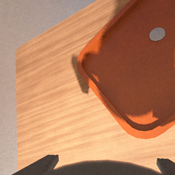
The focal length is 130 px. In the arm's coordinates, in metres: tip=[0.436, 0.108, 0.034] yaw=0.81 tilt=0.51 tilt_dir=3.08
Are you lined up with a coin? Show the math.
Coin: pixel (157, 34)
Where the gripper would land: (123, 151)
Error right in the picture ≈ 0.044 m
Error up in the picture ≈ 0.139 m
Picture right, in the arm's axes = (cos(yaw), sin(yaw)) = (cos(0.81), sin(0.81)) = (0.689, 0.724)
Picture up, in the arm's axes = (-sin(yaw), cos(yaw)) = (-0.724, 0.689)
Move = error right × picture right + error up × picture up = 0.044 × (0.689, 0.724) + 0.139 × (-0.724, 0.689) = (-0.070, 0.128) m
Goal = tip + move = (0.436, 0.108) + (-0.070, 0.128) = (0.366, 0.236) m
Length of the move = √((-0.070)² + 0.128²) = 0.146 m
Lined up (within 0.02 m)? 0.146 ≥ 0.02, so no
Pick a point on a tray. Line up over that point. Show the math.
Tray: pixel (172, 60)
Where the gripper would land: (123, 151)
Error right in the picture ≈ 0.058 m
Error up in the picture ≈ 0.101 m
Picture right, in the arm's axes = (cos(yaw), sin(yaw)) = (cos(0.81), sin(0.81)) = (0.689, 0.724)
Picture up, in the arm's axes = (-sin(yaw), cos(yaw)) = (-0.724, 0.689)
Move = error right × picture right + error up × picture up = 0.058 × (0.689, 0.724) + 0.101 × (-0.724, 0.689) = (-0.033, 0.112) m
Goal = tip + move = (0.436, 0.108) + (-0.033, 0.112) = (0.403, 0.220) m
Length of the move = √((-0.033)² + 0.112²) = 0.117 m
Lined up to begin with (within 0.02 m)? 0.117 ≥ 0.02, so no
